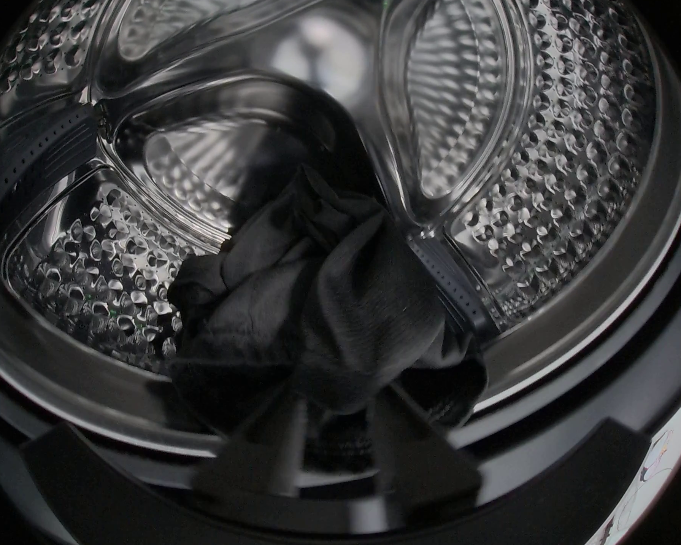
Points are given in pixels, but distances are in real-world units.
Between the spot at (x=291, y=117) and the spot at (x=225, y=159), the distance is 3.5 inches.
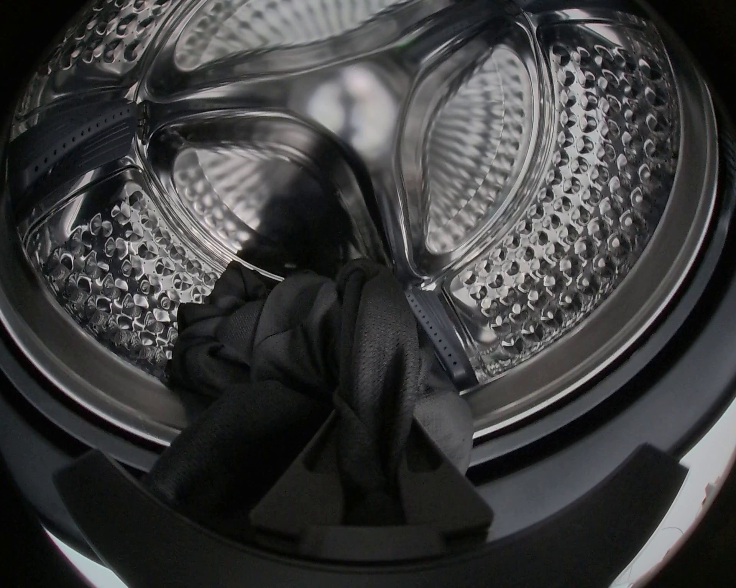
Between the spot at (x=281, y=254) and the drum located at (x=538, y=191), the distance is 14.6 inches.
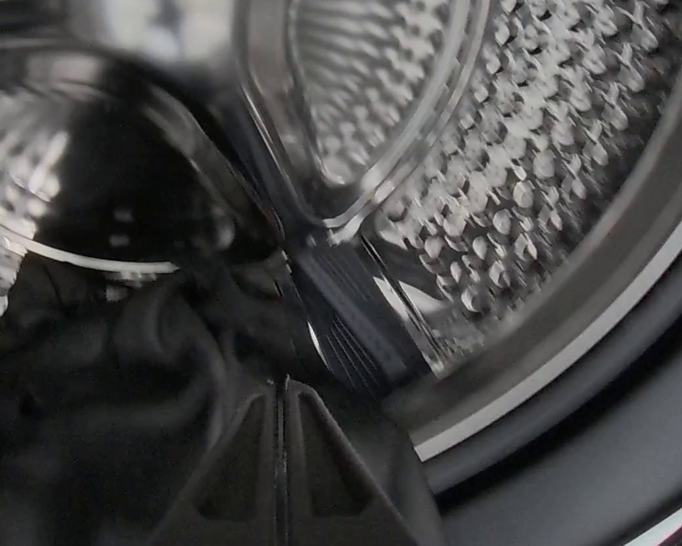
Between the spot at (x=461, y=294) and the drum located at (x=565, y=30), the distance is 8.1 inches.
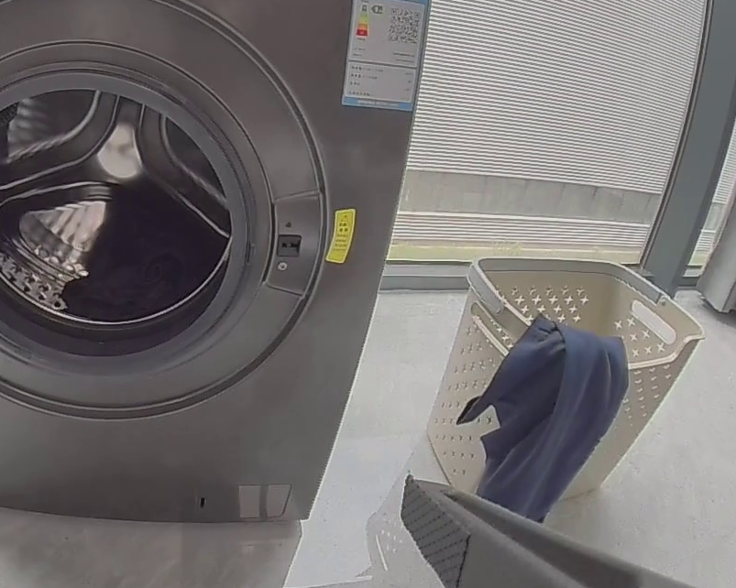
Between the dark blue garment located at (x=554, y=415) and the grey washing machine located at (x=373, y=246), the distance is 13.3 inches.
